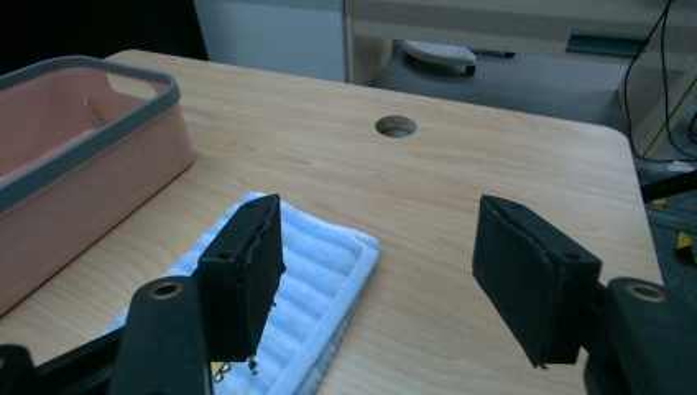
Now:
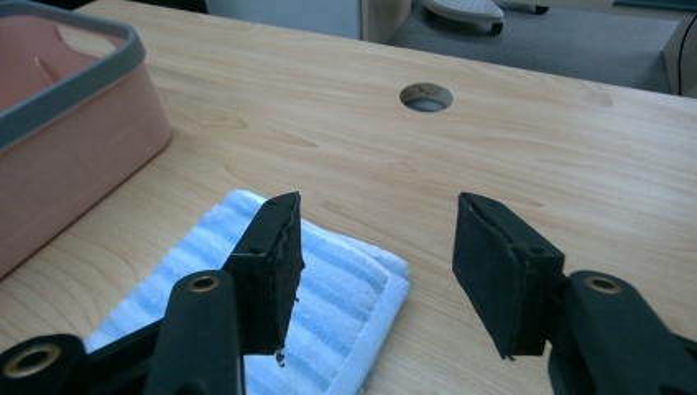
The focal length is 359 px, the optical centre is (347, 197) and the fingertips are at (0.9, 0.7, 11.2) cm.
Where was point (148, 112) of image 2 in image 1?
[178, 140]
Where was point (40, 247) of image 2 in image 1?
[97, 239]
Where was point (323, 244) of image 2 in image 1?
[316, 227]
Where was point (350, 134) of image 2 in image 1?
[336, 154]
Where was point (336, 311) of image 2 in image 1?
[325, 271]
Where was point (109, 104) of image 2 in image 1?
[154, 132]
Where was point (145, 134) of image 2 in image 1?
[176, 155]
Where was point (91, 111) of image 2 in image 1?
[142, 137]
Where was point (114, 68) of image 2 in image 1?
[157, 107]
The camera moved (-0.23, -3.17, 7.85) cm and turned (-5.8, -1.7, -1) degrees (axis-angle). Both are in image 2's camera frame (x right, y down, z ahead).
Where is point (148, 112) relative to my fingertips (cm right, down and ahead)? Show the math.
Match in image 1: (178, 140)
Lens distortion: small
With the camera's turn undone = (178, 140) rotated by (5.8, 1.7, 1) degrees = (189, 100)
Parallax in x = 189 - 148 = 41 px
Pixels from centre = 189 - 347 = -158 px
Depth = (focal length · move right - pixels from centre · move ahead) / parallax = (359 · (-0.23) - (-158) · 7.85) / 41 = (-82.57 - (-1240.3)) / 41 = 1157.73 / 41 = 28.2 cm
Right of the camera = (x - centre x) · depth / focal length = (148 - 347) · 28.2 / 359 = -15.6 cm
Down from the camera = (y - centre y) · depth / focal length = (112 - 197) · 28.2 / 359 = -6.7 cm
From the fingertips = (right, down, depth) - fingertips = (-15.6, -6.7, 28.2) - (0.9, 0.7, 11.2) = (-16.5, -7.4, 17.0) cm
Is that point where the fingertips would close? no
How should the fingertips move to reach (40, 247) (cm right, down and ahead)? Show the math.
Match in image 1: (97, 239)
Lens distortion: small
With the camera's turn undone = (97, 239) rotated by (5.8, 1.7, 1) degrees = (114, 198)
Parallax in x = 114 - 40 = 74 px
Pixels from centre = 114 - 347 = -233 px
Depth = (focal length · move right - pixels from centre · move ahead) / parallax = (359 · (-0.23) - (-233) · 7.85) / 74 = (-82.57 - (-1829.05)) / 74 = 1746.48 / 74 = 23.6 cm
Right of the camera ≈ -20.5 cm
Down from the camera ≈ 3.4 cm
From the fingertips = (right, down, depth) - fingertips = (-20.5, 3.4, 23.6) - (0.9, 0.7, 11.2) = (-21.4, 2.7, 12.4) cm
Is that point where the fingertips would close? no
